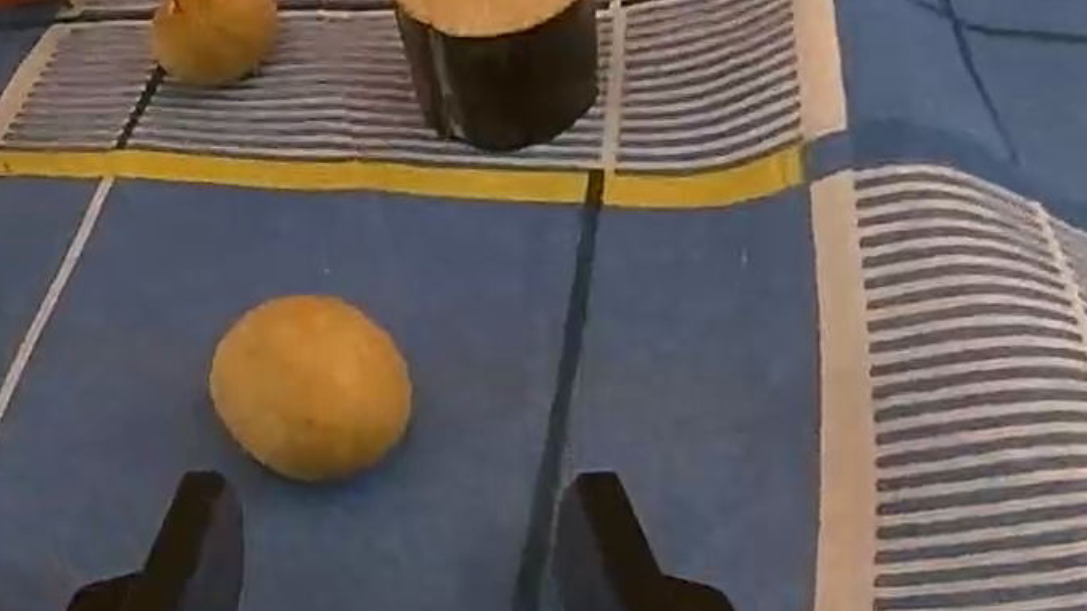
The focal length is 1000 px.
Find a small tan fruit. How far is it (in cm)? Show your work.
Location: (215, 16)
Endpoints: (152, 18), (279, 18)
Apparent span = 279 − 152 = 127 px
True span ≈ 2.6 cm
Depth = focal length × true span / apparent span = 1000 × 2.6 / 127 = 20.5 cm
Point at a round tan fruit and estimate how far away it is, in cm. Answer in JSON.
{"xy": [312, 387], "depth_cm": 13.0}
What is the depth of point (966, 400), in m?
0.116
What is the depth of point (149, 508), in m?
0.143
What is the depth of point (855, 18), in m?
0.155
